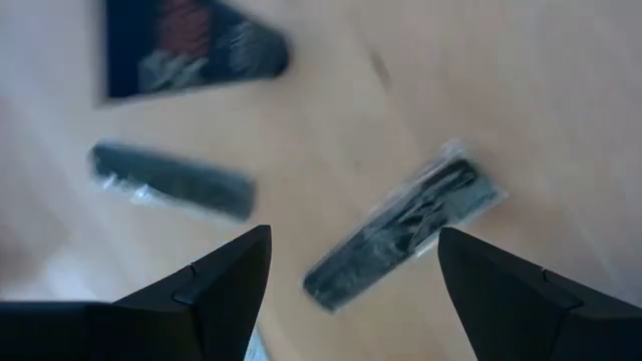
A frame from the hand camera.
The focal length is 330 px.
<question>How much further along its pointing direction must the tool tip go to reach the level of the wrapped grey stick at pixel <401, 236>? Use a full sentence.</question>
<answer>Along where the gripper points, the separation between its tips and the wrapped grey stick at pixel <401, 236> is 64 millimetres.</answer>
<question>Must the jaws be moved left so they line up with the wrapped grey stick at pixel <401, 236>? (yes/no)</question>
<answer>no</answer>
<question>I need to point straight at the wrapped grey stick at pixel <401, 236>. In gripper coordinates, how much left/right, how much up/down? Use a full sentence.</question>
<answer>The sideways and vertical offset from the gripper's axis to the wrapped grey stick at pixel <401, 236> is 33 millimetres right and 34 millimetres down.</answer>
